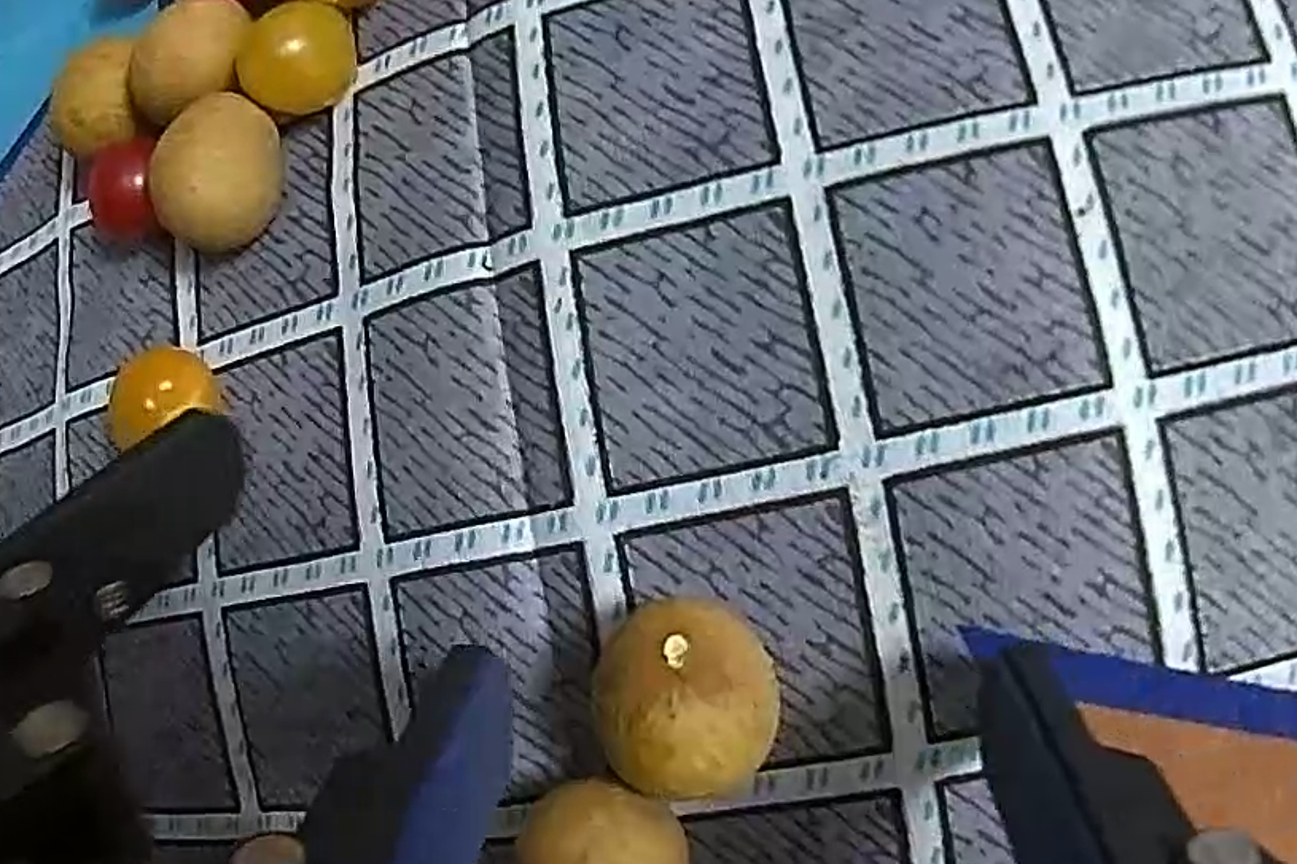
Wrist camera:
For someone standing across from the camera and looking straight back at it, is the brownish-yellow round fruit at (x=689, y=700) to the left or right of the blue star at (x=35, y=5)? Answer: Left.
Would moving the gripper rightward in the image take it from the brownish-yellow round fruit at (x=689, y=700) toward the blue star? Answer: No.
